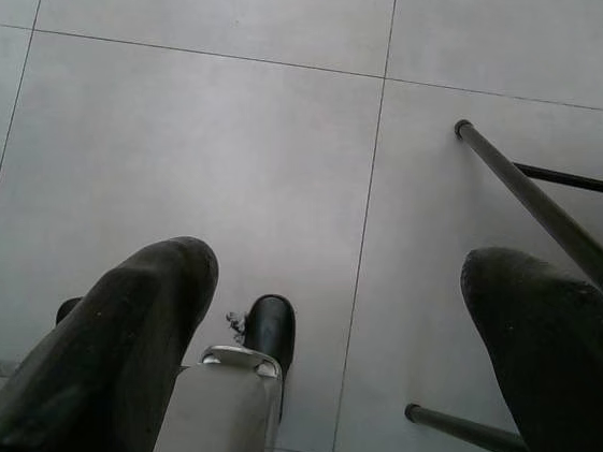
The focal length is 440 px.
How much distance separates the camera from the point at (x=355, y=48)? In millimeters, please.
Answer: 665 mm
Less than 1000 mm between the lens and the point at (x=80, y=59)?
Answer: yep
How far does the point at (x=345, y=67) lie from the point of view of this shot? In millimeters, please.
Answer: 664 mm
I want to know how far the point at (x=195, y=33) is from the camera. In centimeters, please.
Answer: 66.4 cm
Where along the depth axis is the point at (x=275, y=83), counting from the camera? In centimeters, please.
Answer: 66.1 cm
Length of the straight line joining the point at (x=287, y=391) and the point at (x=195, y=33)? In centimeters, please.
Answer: 55.9 cm
